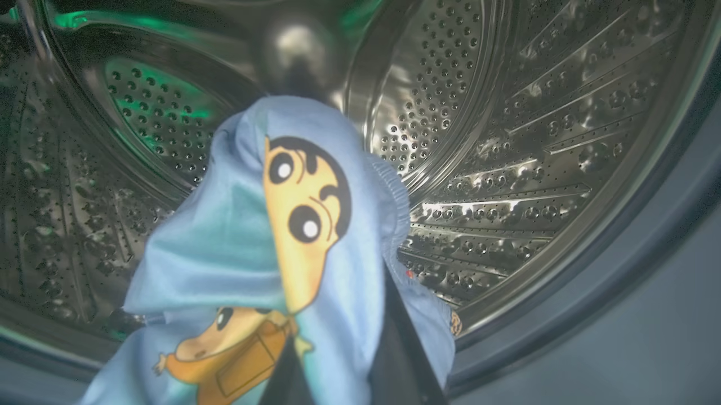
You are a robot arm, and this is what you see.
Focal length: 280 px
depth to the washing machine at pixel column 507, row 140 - 343 millimeters
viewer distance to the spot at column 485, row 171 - 360 millimeters
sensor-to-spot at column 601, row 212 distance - 139 millimeters
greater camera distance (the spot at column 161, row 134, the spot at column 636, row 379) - the spot at column 161, row 134
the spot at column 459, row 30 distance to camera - 344 millimeters
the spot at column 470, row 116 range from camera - 394 millimeters
